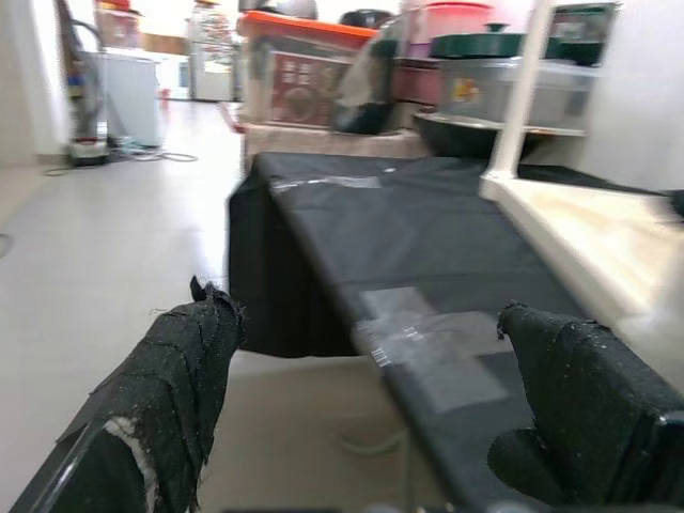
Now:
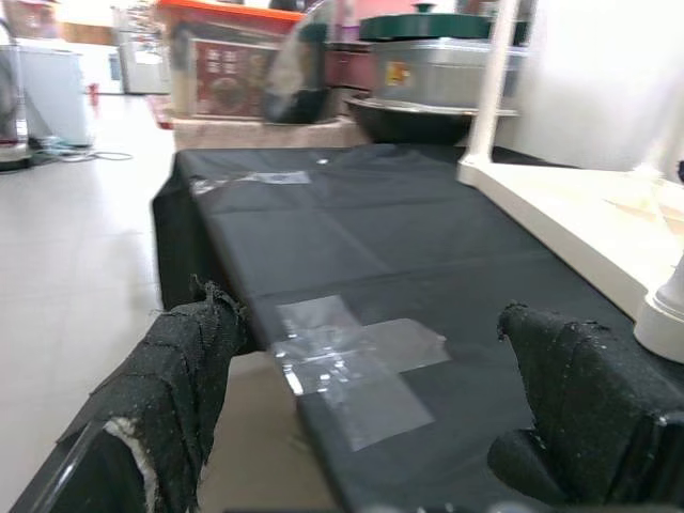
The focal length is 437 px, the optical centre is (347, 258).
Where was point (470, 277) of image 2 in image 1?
[538, 282]
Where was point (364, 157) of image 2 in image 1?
[430, 168]
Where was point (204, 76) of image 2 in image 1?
[280, 86]
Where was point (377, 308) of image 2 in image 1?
[451, 300]
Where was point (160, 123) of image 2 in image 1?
[236, 127]
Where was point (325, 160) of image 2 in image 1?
[392, 169]
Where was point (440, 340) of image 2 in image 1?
hidden
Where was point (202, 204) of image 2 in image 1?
[282, 201]
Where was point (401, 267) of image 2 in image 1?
[471, 268]
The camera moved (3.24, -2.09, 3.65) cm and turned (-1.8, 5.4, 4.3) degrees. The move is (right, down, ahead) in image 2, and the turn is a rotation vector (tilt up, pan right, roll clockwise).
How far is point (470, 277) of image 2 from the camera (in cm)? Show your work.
In image 1: (538, 282)
Lens distortion: small
Corrected for the turn = (538, 282) rotated by (1.8, -5.4, -4.3) degrees = (491, 255)
Disparity in y = 255 - 277 = -22 px
Pixels from centre = 255 - 258 = -3 px
Depth = (focal length * move down - pixels from centre * move ahead) / disparity = (437 * (-2.09) - (-3) * 3.65) / (-22) = (-913.33 - (-10.95)) / (-22) = -902.38 / (-22) = 41.0 cm
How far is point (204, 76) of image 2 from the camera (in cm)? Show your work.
In image 1: (280, 86)
Lens distortion: small
Corrected for the turn = (280, 86) rotated by (1.8, -5.4, -4.3) degrees = (222, 73)
Disparity in x = 222 - 204 = 18 px
Pixels from centre = 222 - 347 = -125 px
Depth = (focal length * move right - pixels from centre * move ahead) / disparity = (437 * 3.24 - (-125) * 3.65) / 18 = (1415.88 - (-456.25)) / 18 = 1872.13 / 18 = 104.0 cm
